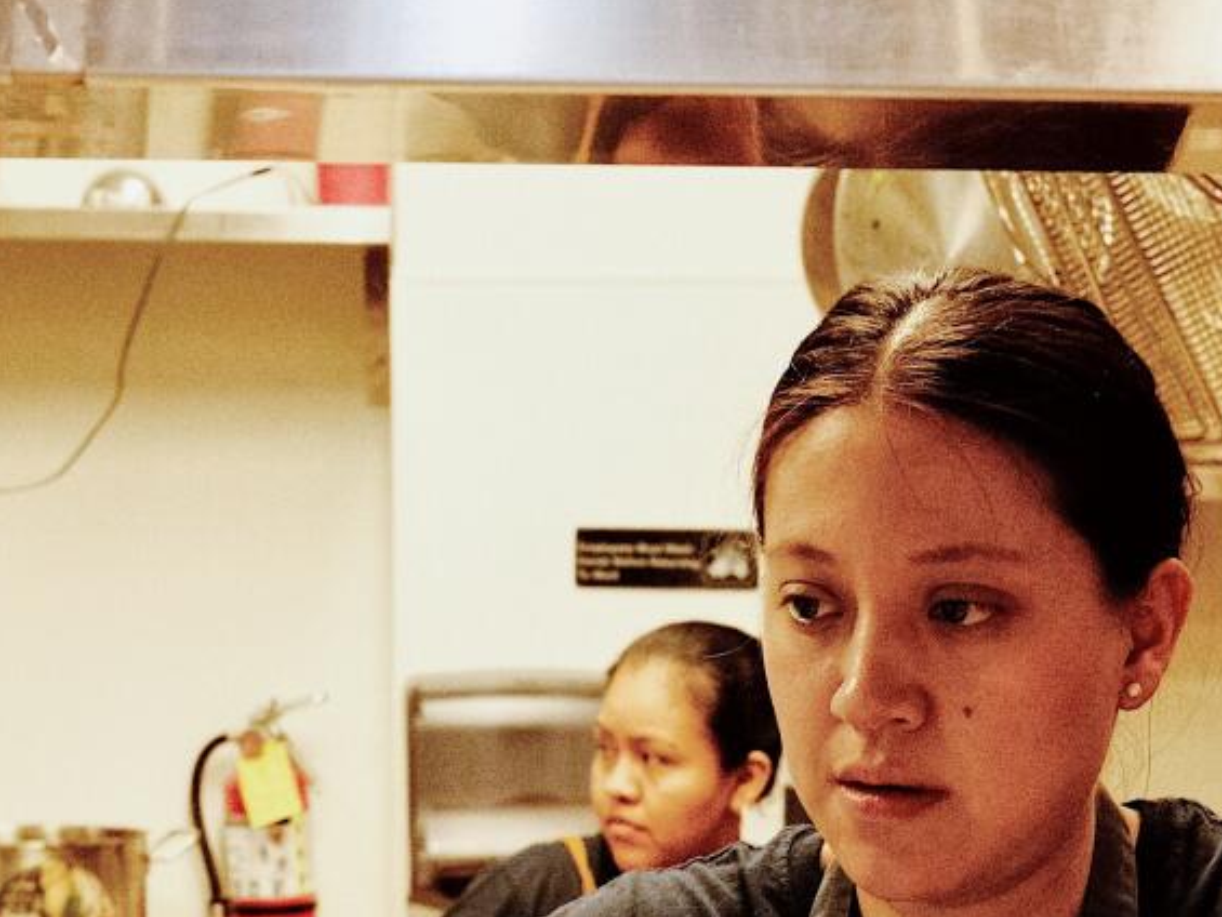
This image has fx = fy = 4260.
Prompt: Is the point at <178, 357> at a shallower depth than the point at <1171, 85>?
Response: no

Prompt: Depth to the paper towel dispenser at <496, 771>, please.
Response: 4.99 metres

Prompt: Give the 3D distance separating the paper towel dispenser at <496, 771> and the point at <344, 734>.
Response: 0.56 metres

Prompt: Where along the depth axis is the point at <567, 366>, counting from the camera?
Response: 5.01 metres

